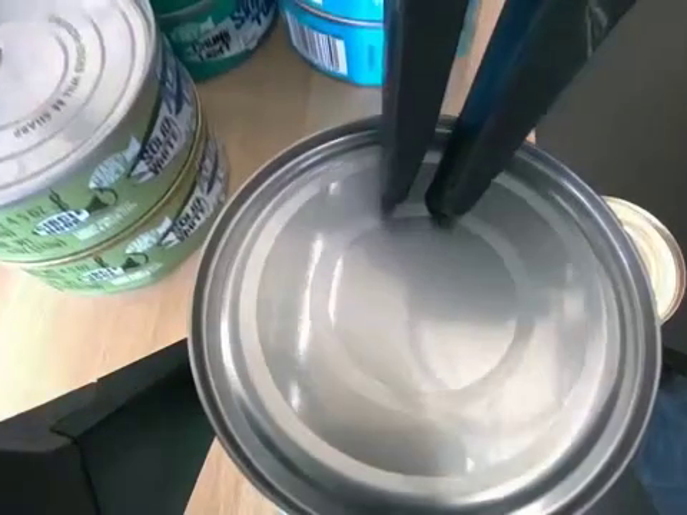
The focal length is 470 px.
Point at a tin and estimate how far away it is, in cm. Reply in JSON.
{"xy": [424, 315], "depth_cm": 9.9}
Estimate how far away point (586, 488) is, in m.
0.084
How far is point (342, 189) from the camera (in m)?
0.104
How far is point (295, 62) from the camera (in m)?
0.194
